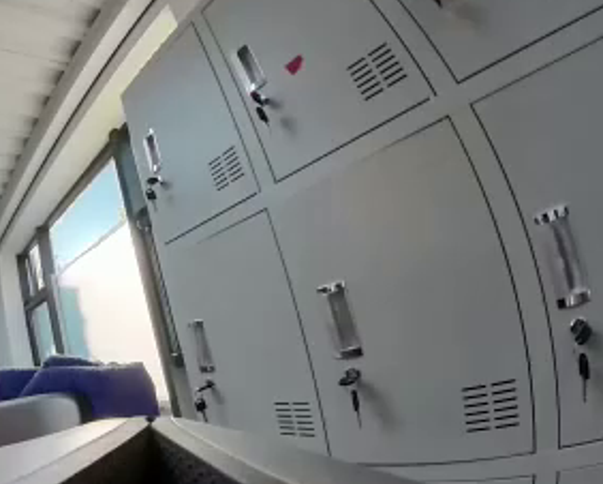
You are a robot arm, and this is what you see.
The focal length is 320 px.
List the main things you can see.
Grey lockers, keys, a window, purple fabric, ceiling
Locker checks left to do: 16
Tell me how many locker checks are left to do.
There are 16 locker checks left to do.
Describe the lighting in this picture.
Bright daylight from the window, dimmer indoors
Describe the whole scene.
The view is tilted, with a bank of grey metal lockers filling most of it, several with keys hanging from their locks. A bright window is on the left beneath a pale ceiling, with something purple in front of it. A blurry edged object crosses the bottom of the view.
Find the depth of the lockers located at [418, 285]. Say it as you would aloud.
Four hundred forty-two millimetres
Could you figure out which of point [78, 373] and point [362, 448] is farther away?
Point [362, 448]
Let me know the depth of point [112, 247]. Say it as you would aloud.
Two thousand eight millimetres
